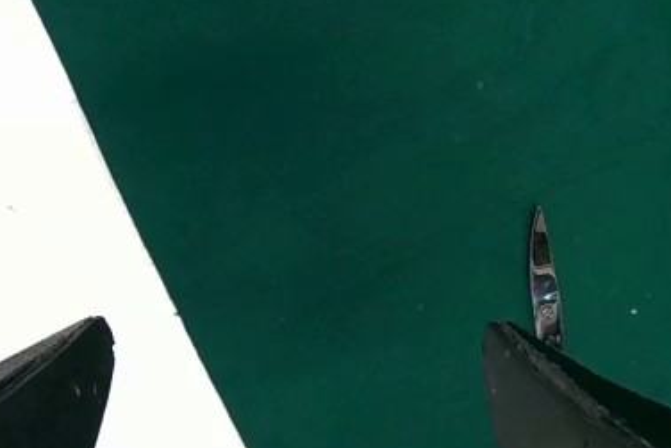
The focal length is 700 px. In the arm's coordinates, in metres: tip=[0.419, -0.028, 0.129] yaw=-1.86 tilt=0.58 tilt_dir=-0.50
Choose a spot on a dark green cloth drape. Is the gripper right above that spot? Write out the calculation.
Dark green cloth drape: pixel (352, 40)
Where the gripper would land: (271, 205)
Gap right in the picture ≈ 0.029 m
Gap up in the picture ≈ 0.057 m
Picture right, in the arm's axes = (cos(yaw), sin(yaw)) = (cos(-1.86), sin(-1.86)) = (-0.285, -0.958)
Picture up, in the arm's axes = (-sin(yaw), cos(yaw)) = (0.958, -0.285)
Move = gap right × picture right + gap up × picture up = 0.029 × (-0.285, -0.958) + 0.057 × (0.958, -0.285) = (0.046, -0.044) m
Goal = tip + move = (0.419, -0.028) + (0.046, -0.044) = (0.465, -0.072) m
Distance to move = √(0.046² + (-0.044)²) = 0.064 m
Lined up (within 0.02 m)? 0.064 ≥ 0.02, so no
